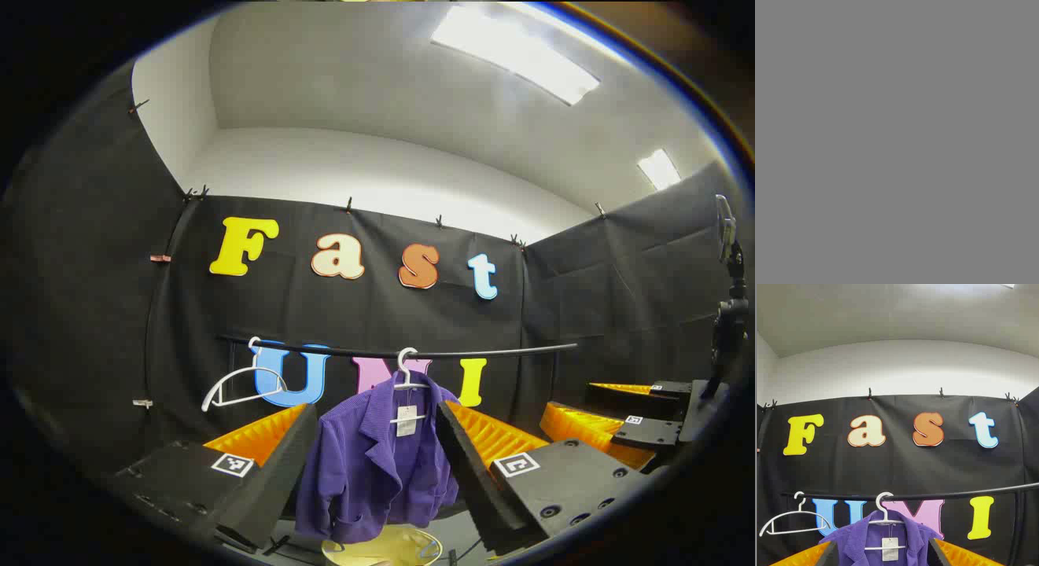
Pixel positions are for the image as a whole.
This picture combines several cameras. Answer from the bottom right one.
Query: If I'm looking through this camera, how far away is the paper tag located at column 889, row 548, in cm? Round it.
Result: ~41 cm
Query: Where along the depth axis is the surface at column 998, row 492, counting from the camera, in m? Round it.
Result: ~0.36 m
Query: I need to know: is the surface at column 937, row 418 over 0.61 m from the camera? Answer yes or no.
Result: yes
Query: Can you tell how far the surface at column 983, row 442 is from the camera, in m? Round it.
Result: ~1.06 m
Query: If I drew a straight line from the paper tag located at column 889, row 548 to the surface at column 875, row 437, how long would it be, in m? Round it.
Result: ~0.73 m
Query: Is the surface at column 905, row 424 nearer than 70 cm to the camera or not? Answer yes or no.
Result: no
